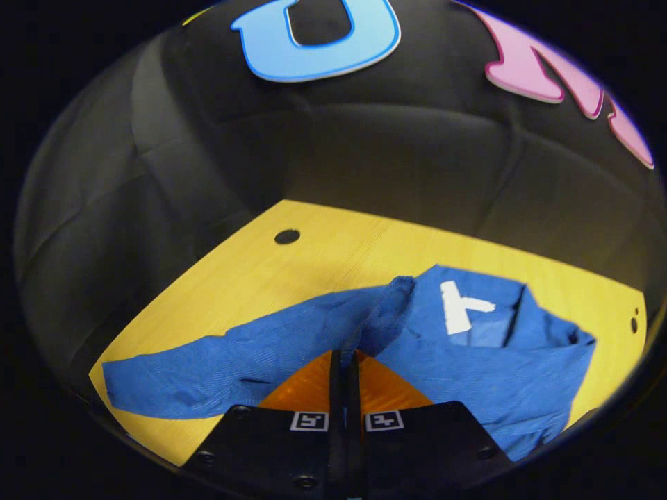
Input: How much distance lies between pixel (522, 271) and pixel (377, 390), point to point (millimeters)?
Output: I'd say 388 mm.
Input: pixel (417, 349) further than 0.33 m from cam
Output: No
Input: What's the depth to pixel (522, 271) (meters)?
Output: That's 0.297 m.
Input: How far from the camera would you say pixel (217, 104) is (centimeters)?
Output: That's 37.6 cm.
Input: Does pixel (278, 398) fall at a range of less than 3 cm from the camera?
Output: No
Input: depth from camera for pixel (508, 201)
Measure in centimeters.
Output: It's roughly 28.6 cm from the lens.
